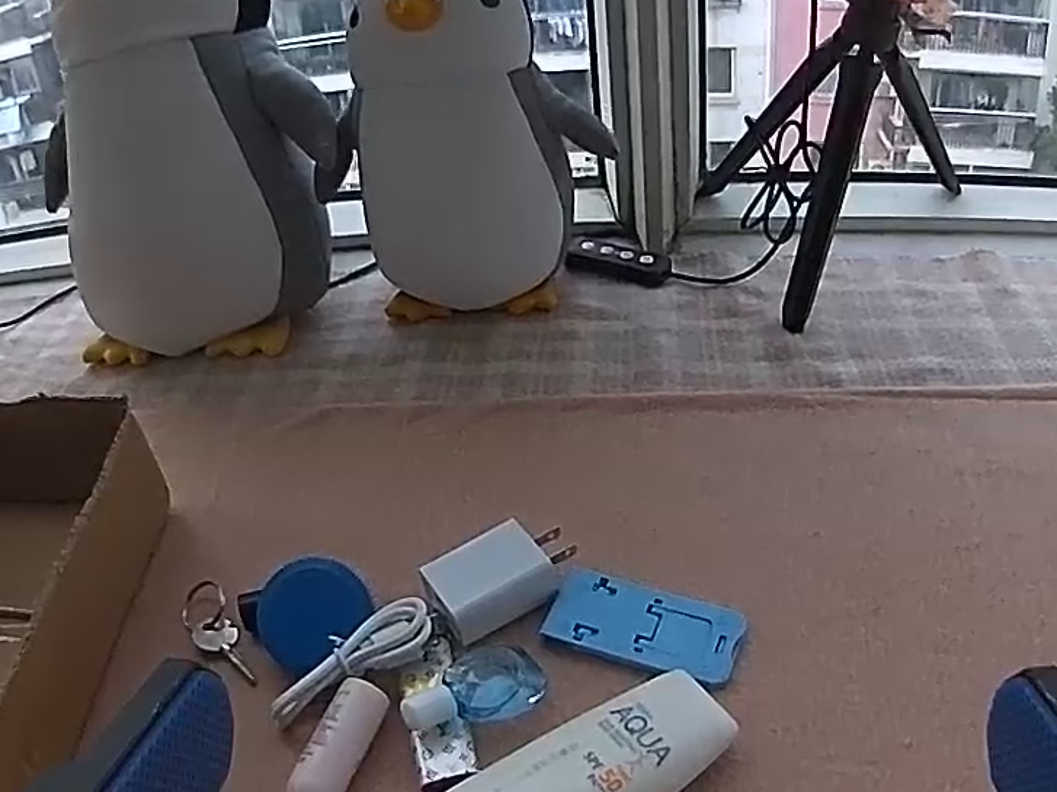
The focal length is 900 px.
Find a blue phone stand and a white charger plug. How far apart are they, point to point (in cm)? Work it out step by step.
Blue phone stand: at (638, 629), depth ~ 35.0 cm
White charger plug: at (481, 570), depth ~ 35.7 cm
Gap in the image plane ~ 6.7 cm
Depth gap = 35.7 - 35.0 = 0.7 cm
Straight-line distance = sqrt(gap in the image plane**2 + depth gap**2) = sqrt(6.7**2 + 0.7**2) = 6.7 cm
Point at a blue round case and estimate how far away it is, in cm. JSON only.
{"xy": [311, 606], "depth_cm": 34.4}
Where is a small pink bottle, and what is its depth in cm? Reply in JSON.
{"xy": [327, 752], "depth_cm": 29.7}
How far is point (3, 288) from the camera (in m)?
0.63
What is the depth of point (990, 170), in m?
0.61
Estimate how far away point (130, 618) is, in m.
0.36
